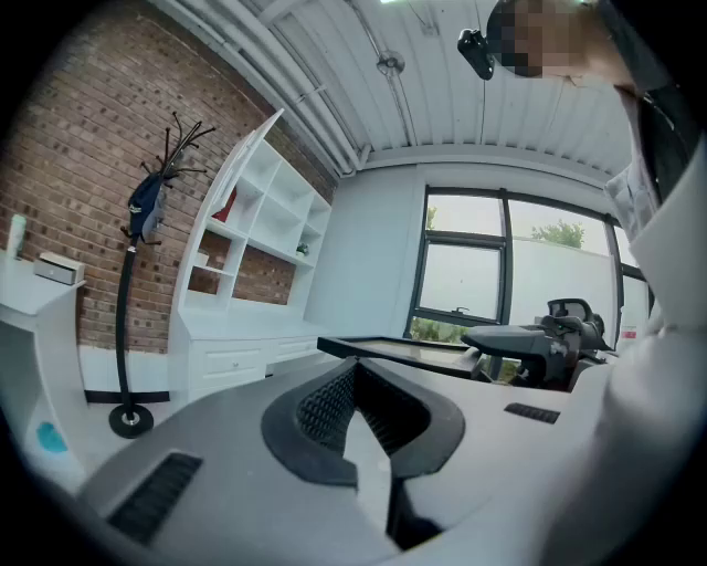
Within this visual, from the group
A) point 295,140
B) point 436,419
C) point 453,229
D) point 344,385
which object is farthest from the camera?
point 453,229

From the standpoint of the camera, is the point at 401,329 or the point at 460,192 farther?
the point at 460,192

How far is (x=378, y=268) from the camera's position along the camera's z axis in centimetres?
172.5

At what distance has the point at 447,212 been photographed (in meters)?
1.87

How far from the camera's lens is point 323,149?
1.65m

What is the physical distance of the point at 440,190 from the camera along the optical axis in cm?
196.9

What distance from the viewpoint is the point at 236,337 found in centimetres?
65.6

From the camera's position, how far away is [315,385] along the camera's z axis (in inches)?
2.83

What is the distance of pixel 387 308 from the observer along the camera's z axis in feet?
5.23

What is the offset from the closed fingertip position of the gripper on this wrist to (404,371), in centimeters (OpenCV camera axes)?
(2.1, 0.0, -2.2)

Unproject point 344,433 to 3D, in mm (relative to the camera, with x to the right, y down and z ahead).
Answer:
(-7, 96, 83)

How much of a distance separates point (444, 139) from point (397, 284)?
6.324 feet

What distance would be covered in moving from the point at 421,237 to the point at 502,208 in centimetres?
114.1

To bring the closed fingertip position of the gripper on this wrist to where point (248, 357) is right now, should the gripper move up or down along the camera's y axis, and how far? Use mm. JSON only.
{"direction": "down", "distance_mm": 332}

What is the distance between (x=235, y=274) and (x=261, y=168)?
0.92 m

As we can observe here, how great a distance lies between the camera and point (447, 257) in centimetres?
177.2

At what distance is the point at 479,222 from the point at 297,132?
93.22 inches

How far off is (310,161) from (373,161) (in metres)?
0.82

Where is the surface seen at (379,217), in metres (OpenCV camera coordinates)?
(0.288, -0.743, 1.860)

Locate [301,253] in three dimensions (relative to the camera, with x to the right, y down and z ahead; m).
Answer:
(-0.538, -0.274, 1.619)

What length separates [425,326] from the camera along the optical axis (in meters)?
1.72

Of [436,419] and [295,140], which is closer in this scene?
[436,419]

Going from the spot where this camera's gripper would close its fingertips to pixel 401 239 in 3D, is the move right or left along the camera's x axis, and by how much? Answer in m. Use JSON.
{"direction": "right", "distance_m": 0.483}

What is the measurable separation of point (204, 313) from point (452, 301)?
2.12 metres

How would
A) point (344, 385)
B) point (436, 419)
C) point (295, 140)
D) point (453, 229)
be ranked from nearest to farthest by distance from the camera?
point (436, 419) → point (344, 385) → point (295, 140) → point (453, 229)

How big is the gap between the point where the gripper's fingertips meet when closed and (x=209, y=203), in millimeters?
1158
